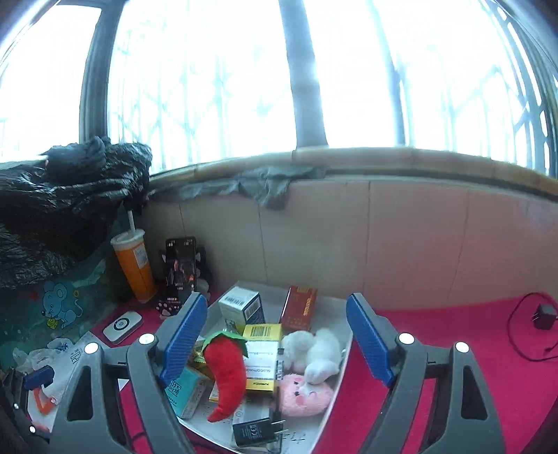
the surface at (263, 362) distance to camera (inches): 9.3
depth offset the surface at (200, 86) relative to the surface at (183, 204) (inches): 4.2
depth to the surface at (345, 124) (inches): 17.8
